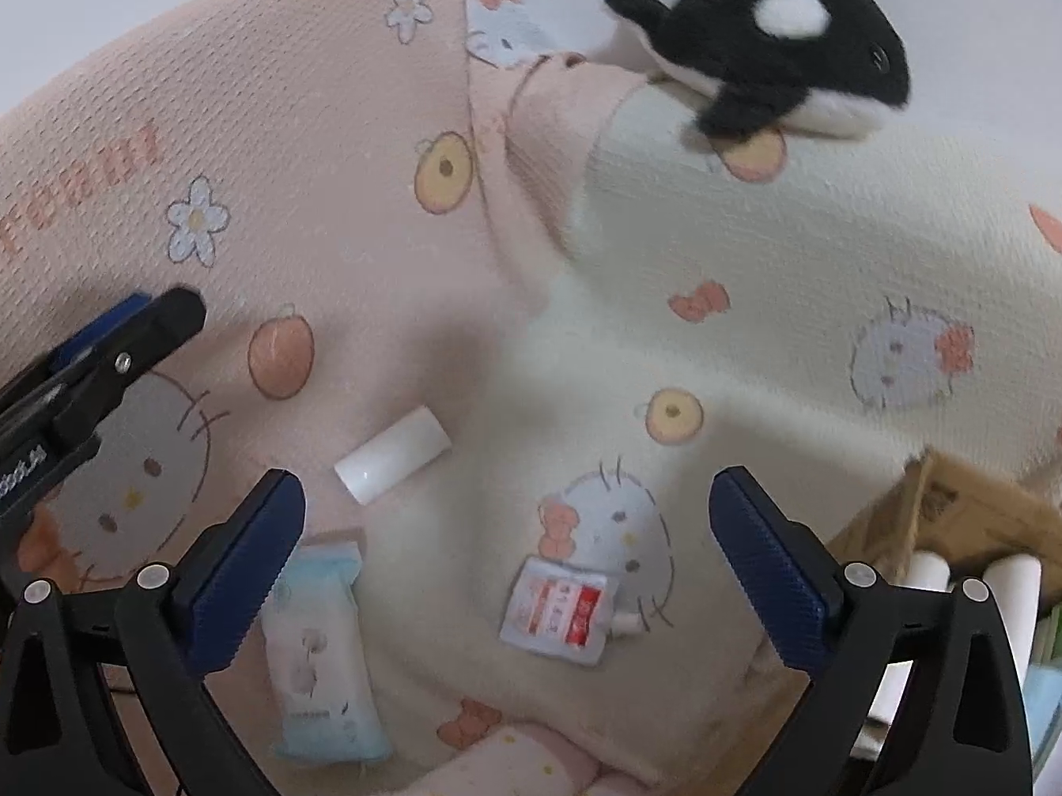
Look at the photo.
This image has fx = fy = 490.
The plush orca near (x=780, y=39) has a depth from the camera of 22.4 cm.
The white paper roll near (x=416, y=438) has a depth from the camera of 40.6 cm.
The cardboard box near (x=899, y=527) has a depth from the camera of 15.4 cm.
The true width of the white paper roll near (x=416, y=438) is 4.4 cm.
